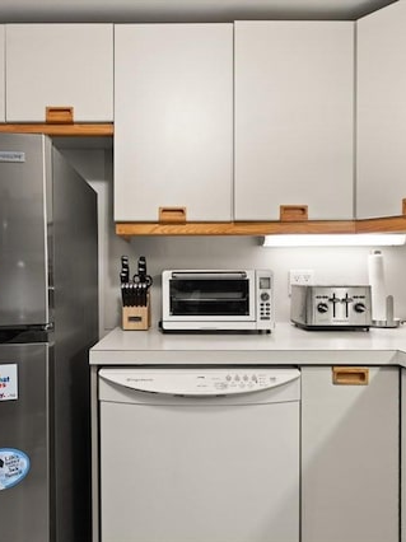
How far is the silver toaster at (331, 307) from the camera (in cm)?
183.5
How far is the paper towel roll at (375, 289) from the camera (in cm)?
201.8
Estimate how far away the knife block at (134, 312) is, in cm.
197.9
